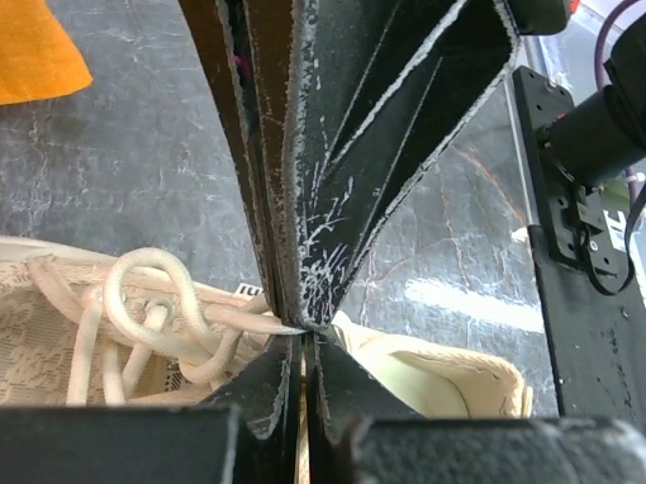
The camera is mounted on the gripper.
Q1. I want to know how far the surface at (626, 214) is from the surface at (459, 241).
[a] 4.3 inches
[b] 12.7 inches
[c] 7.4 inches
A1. [c]

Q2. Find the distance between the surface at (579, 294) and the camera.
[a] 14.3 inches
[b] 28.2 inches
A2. [a]

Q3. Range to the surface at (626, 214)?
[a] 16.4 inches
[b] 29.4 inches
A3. [a]

